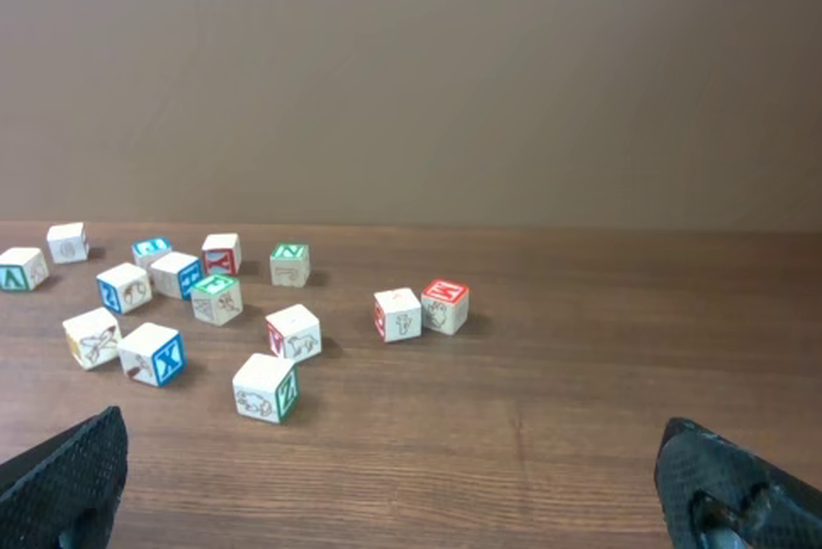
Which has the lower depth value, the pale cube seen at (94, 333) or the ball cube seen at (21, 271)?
the pale cube
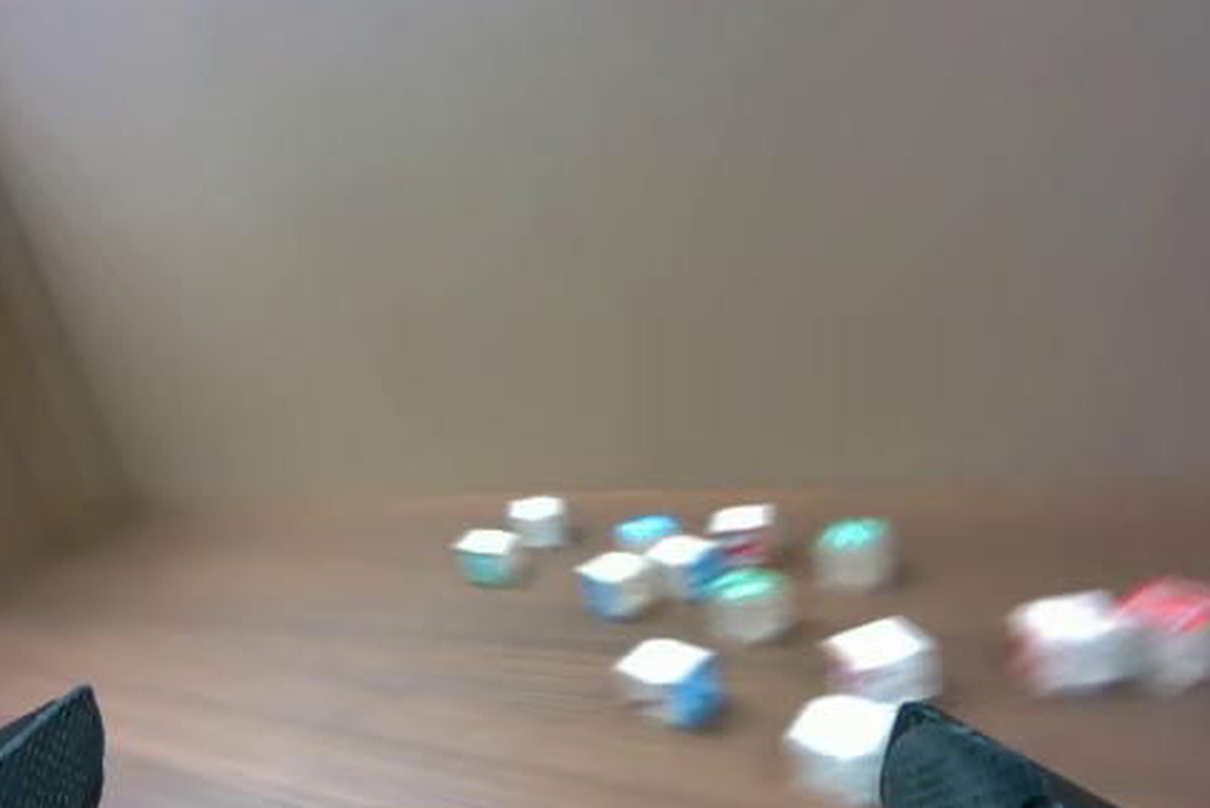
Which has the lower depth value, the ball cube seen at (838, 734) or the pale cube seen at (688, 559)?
the ball cube
